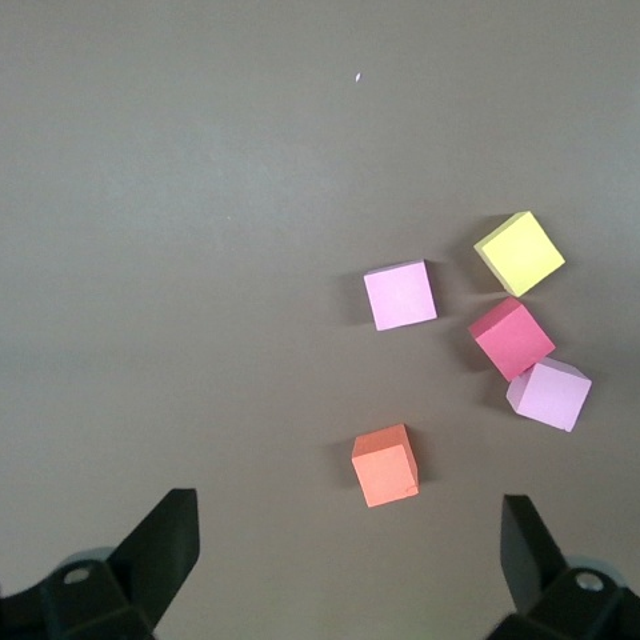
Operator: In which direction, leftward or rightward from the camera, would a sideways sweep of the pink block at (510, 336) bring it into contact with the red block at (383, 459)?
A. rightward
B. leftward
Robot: B. leftward
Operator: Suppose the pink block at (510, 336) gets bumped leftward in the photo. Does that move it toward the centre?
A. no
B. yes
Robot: B. yes
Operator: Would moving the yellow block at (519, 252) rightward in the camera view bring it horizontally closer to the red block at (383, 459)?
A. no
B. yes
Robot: A. no
